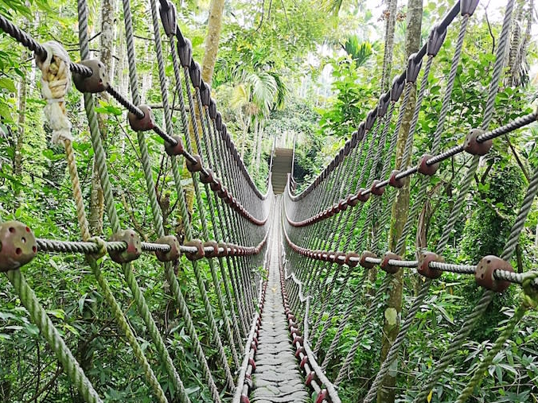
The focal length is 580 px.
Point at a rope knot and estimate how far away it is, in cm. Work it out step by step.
Location: (56, 90)
Edges: (52, 41), (60, 143)
Size in the image = √((60 - 52)² + (143 - 41)²) = 102 px
Physical size ≈ 17.0 cm
Depth = focal length × physical size / size in the image = 580 × 17.0 / 102 = 96.7 cm
